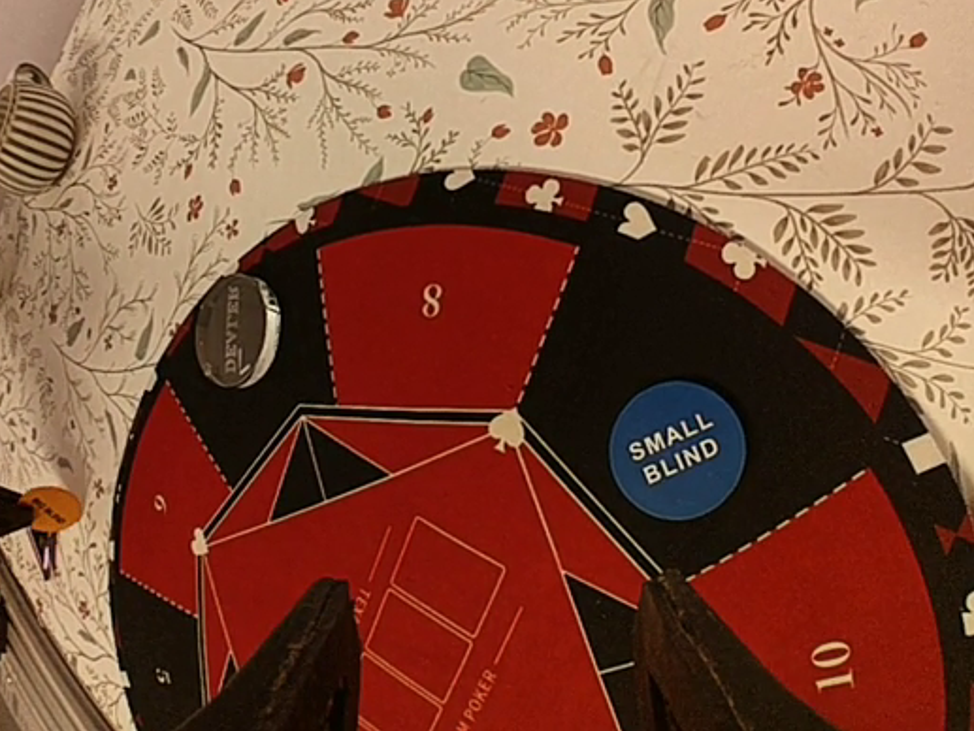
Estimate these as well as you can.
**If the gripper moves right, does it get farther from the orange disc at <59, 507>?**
Yes.

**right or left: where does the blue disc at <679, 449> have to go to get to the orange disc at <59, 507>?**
Left.

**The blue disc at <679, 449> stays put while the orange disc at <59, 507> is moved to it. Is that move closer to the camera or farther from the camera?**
Closer.

